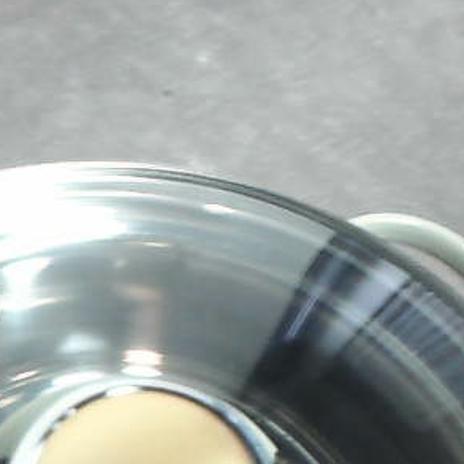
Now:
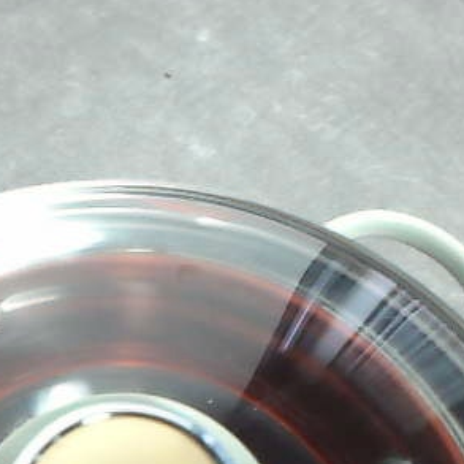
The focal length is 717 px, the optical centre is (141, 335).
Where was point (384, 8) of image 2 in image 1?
[381, 39]
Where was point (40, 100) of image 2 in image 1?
[38, 111]
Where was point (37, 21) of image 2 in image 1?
[37, 35]
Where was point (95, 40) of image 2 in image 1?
[95, 56]
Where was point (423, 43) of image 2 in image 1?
[420, 73]
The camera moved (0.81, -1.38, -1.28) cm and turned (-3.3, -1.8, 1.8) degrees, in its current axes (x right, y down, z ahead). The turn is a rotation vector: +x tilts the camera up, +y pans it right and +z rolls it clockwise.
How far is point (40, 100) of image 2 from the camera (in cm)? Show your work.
Match in image 1: (38, 111)
Lens distortion: small
Without the rotation = (38, 111) rotated by (3.3, 1.8, -1.8) degrees = (51, 69)
Parallax in y = 69 - 100 = -31 px
Pixels from centre = 69 - 335 = -266 px
Depth = (focal length * move down - pixels from centre * move ahead) / parallax = (717 * (-1.38) - (-266) * (-1.28)) / (-31) = (-989.46 - 340.48) / (-31) = -1329.94 / (-31) = 42.9 cm
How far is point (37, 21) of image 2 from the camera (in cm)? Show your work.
Match in image 1: (37, 35)
Lens distortion: small
Without the rotation = (37, 35) rotated by (3.3, 1.8, -1.8) degrees = (47, -10)
Parallax in y = -10 - 21 = -31 px
Pixels from centre = -10 - 335 = -345 px
Depth = (focal length * move down - pixels from centre * move ahead) / parallax = (717 * (-1.38) - (-345) * (-1.28)) / (-31) = (-989.46 - 441.6) / (-31) = -1431.06 / (-31) = 46.2 cm
